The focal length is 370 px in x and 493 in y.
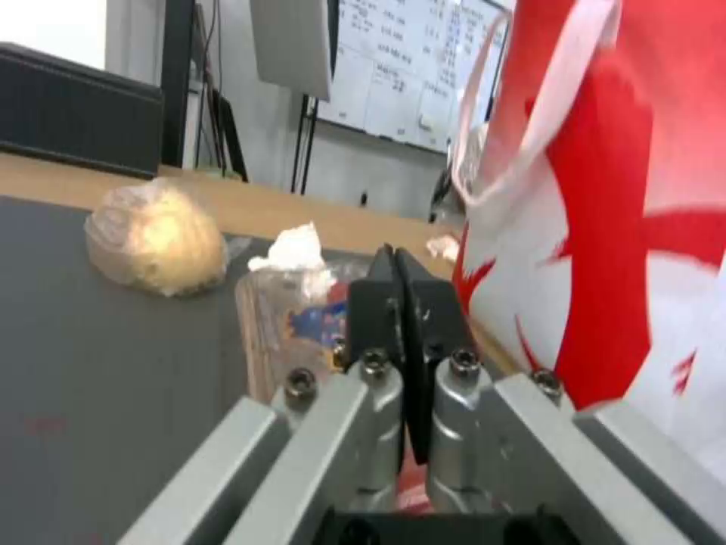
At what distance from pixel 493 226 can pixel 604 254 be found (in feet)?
0.39

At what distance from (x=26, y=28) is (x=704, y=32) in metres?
0.78

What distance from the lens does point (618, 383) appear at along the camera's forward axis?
0.25 metres

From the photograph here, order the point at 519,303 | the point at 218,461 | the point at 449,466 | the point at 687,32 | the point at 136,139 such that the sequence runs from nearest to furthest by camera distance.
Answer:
the point at 218,461 → the point at 449,466 → the point at 687,32 → the point at 519,303 → the point at 136,139

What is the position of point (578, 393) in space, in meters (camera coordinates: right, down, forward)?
(0.162, 0.068, 0.274)

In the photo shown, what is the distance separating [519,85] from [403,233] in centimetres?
42.7

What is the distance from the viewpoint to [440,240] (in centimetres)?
66.4

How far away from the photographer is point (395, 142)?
3.21 metres

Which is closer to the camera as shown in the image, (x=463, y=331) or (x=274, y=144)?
(x=463, y=331)

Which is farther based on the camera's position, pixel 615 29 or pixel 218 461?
pixel 615 29

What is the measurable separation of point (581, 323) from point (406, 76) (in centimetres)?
305.0

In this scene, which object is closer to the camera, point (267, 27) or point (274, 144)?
point (267, 27)

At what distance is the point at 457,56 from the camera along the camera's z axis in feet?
10.07

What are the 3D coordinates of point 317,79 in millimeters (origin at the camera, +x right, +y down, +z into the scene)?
(-214, -685, 1719)

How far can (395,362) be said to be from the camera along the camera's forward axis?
96 millimetres

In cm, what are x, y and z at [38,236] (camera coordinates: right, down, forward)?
(-28.1, -2.4, 31.3)

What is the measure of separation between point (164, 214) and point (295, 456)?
0.27 metres

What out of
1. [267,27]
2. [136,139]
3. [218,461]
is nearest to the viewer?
[218,461]

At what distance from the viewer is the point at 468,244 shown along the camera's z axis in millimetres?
425

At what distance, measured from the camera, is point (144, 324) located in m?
0.26

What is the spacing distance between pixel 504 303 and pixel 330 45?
1.60 meters

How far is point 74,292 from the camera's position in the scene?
26.5cm

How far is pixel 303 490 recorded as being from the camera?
0.197ft
